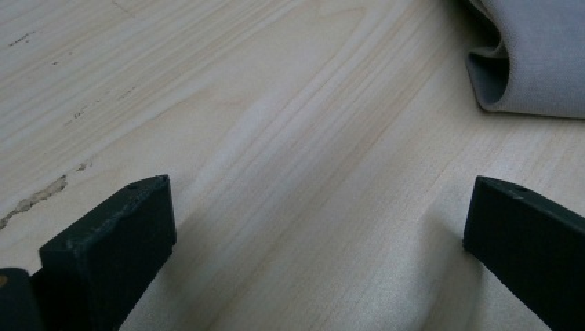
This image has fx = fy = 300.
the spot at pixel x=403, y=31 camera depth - 0.142 meters.
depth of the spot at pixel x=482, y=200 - 0.078 meters.
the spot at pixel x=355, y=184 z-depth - 0.107 meters.
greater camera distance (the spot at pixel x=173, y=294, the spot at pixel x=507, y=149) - The spot at pixel x=507, y=149.
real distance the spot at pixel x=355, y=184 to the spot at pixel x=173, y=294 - 0.069 meters.
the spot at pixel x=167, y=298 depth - 0.090 meters.
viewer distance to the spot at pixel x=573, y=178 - 0.107 meters.
